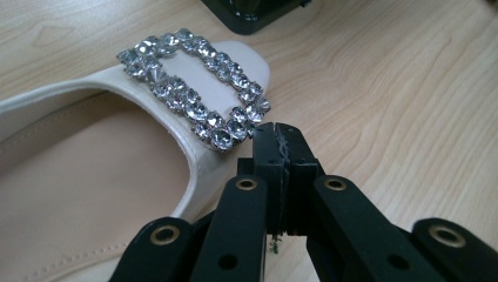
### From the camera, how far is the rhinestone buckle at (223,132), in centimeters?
9.6 cm

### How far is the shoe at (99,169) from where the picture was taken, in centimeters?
11.7 cm

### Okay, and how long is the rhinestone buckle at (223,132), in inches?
2.3 in

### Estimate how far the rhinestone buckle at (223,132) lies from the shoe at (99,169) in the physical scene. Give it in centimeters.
6.5 cm

